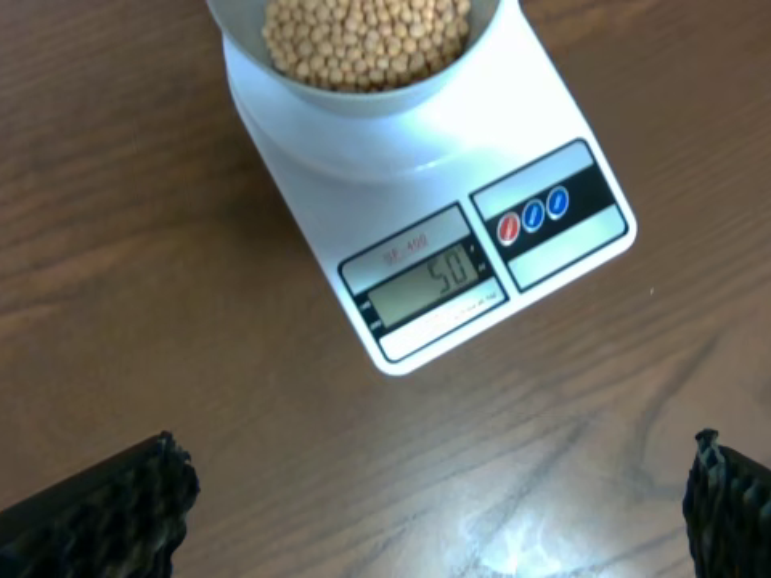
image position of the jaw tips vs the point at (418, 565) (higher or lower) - higher
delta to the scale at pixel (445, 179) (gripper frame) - right by 0.1 cm, up by 0.8 cm and forward by 18.3 cm
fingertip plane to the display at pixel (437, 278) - 16.0 cm
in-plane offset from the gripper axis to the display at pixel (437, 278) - left by 0.3 cm and down by 3.5 cm
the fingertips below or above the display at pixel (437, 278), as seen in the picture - below
